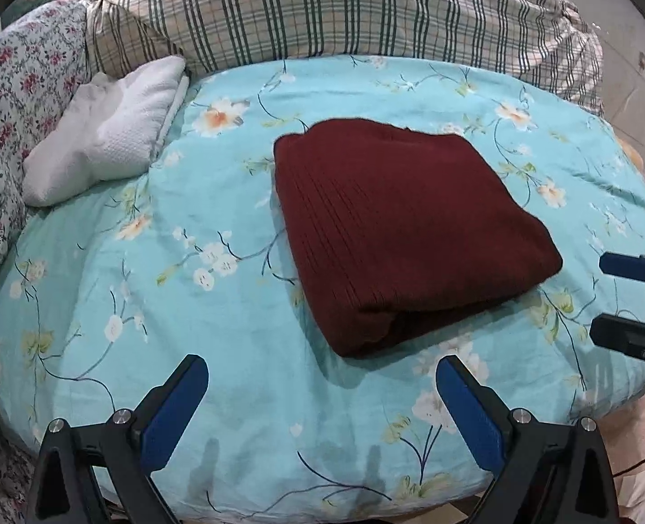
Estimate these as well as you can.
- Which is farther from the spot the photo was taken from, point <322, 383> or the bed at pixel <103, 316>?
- the bed at pixel <103, 316>
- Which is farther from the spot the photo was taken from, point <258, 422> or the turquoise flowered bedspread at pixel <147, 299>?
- the turquoise flowered bedspread at pixel <147, 299>
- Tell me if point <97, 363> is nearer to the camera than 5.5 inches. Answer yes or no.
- no
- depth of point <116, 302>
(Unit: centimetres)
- 22.1 centimetres
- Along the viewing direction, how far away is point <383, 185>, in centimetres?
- 20.1 centimetres
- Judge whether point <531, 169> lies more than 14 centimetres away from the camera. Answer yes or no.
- yes
